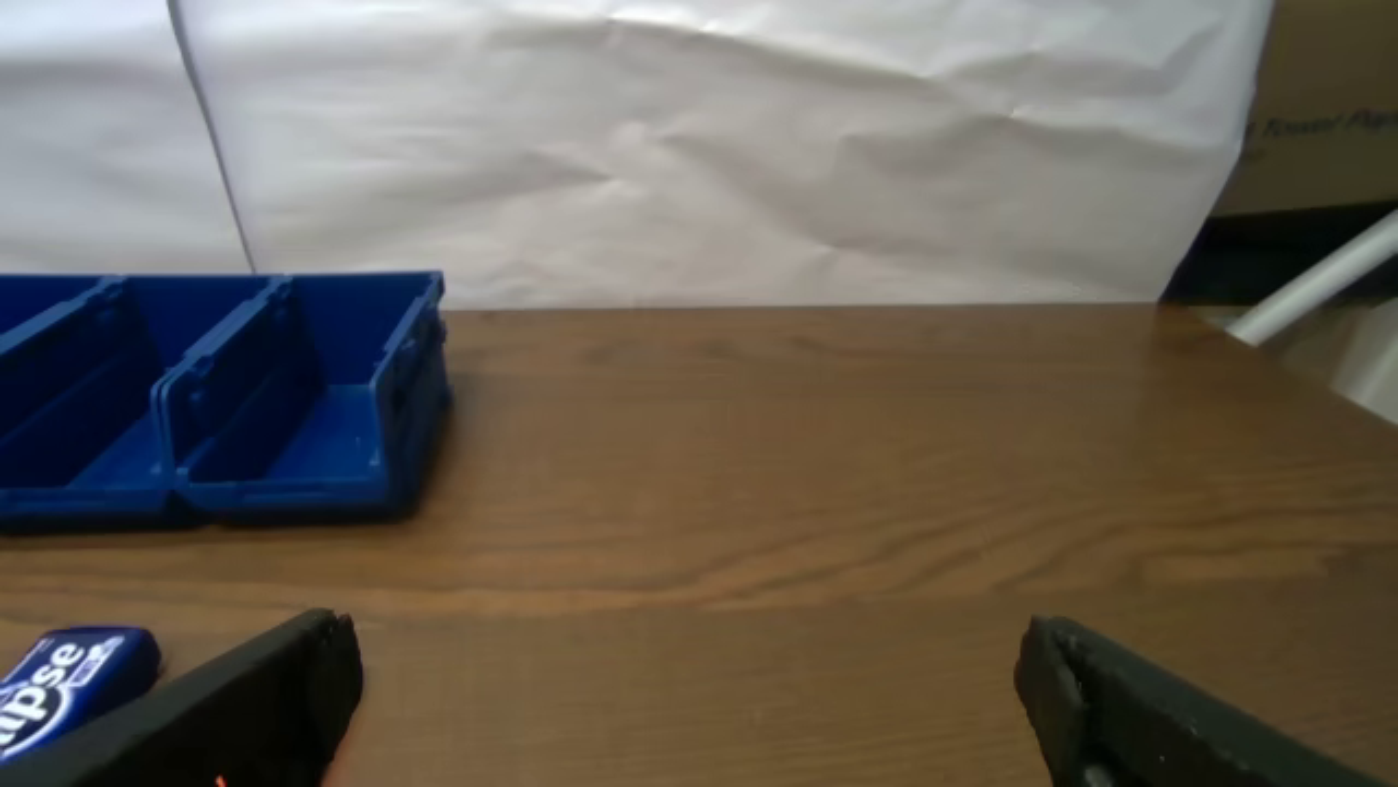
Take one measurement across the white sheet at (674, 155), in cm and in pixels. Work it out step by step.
Real size ≈ 79.9 cm
Endpoints: (230, 155), (1237, 155)
Apparent size = 1237 − 230 = 1007 px
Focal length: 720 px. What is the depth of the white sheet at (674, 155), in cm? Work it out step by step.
Distance = focal length × real size / apparent size = 720 × 79.9 / 1007 = 57.1 cm
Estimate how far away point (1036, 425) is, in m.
0.477
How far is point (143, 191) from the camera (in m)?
0.528
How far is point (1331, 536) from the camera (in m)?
0.385
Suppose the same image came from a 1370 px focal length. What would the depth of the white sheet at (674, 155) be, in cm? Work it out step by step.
Distance = focal length × real size / apparent size = 1370 × 79.9 / 1007 = 108.7 cm
